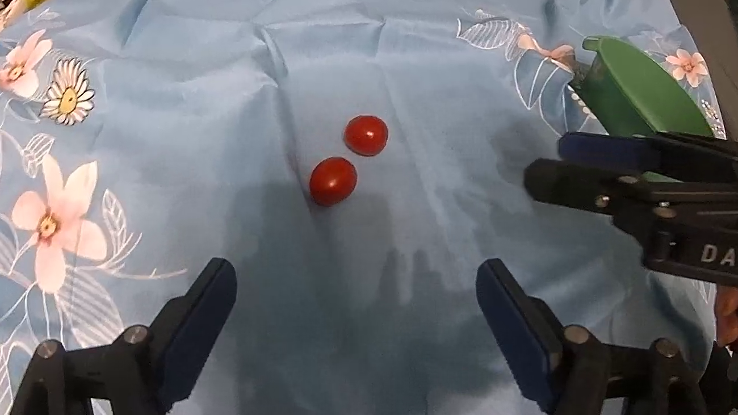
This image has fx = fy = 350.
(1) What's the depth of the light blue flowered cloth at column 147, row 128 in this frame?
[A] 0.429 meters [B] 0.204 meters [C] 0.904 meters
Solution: B
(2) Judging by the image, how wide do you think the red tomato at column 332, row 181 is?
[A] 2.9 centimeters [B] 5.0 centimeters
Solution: A
